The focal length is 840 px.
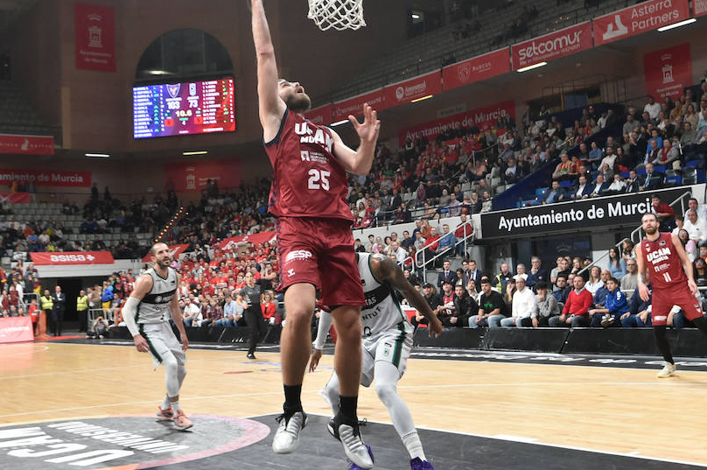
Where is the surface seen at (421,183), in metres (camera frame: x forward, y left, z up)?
(25.80, -2.07, 1.59)

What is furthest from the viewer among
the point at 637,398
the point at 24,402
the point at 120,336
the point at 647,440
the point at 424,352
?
the point at 120,336

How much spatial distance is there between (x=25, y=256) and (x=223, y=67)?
1136cm

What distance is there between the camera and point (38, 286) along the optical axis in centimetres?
3133

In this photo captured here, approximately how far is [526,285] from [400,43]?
20.8 meters

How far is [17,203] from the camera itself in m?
36.6

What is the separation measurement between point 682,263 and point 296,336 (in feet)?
22.7

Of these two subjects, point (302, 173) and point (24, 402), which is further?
point (24, 402)

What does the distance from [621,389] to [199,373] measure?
6893 millimetres

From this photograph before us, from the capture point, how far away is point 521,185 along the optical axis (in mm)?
22305

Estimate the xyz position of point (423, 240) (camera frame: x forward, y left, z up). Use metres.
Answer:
(21.27, -1.76, -0.13)

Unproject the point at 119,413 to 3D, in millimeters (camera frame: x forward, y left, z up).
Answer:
(8876, 2503, -1905)

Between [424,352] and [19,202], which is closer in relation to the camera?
[424,352]

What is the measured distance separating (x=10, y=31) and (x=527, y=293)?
3274cm

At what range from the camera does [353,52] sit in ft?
116

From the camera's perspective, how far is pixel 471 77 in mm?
26589

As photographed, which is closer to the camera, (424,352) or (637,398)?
(637,398)

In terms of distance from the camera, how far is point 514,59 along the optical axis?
25.2 meters

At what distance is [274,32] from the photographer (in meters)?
34.2

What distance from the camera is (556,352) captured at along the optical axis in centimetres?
1444

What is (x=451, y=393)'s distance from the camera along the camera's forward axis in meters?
9.56

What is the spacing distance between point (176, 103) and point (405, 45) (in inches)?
397

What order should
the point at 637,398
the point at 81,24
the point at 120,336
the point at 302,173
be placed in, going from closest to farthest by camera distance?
the point at 302,173
the point at 637,398
the point at 120,336
the point at 81,24
